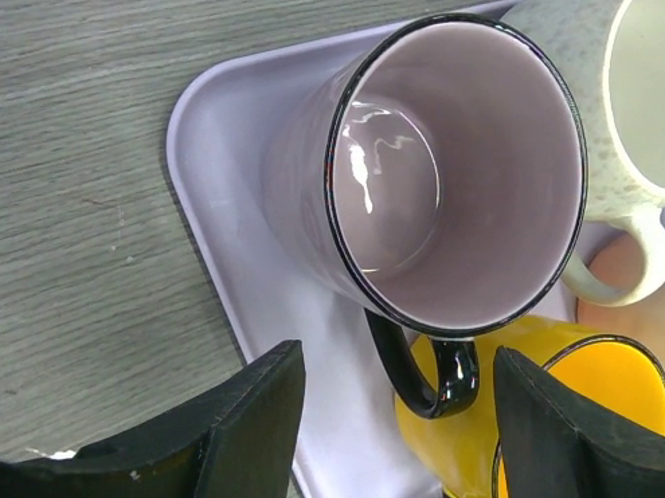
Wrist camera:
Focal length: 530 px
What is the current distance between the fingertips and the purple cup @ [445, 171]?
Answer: 10.5 centimeters
